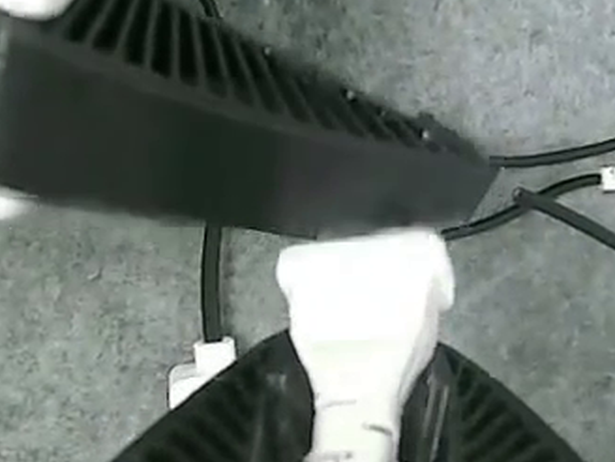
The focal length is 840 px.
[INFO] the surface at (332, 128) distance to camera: 10.7 centimeters
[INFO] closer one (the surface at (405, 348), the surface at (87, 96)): The surface at (87, 96)
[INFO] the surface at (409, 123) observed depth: 11.6 centimeters
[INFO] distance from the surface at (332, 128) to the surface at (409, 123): 1.4 centimeters
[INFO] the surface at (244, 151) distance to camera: 10.2 centimeters
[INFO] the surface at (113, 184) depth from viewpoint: 10.3 centimeters
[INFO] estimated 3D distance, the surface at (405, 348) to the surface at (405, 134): 2.9 centimeters
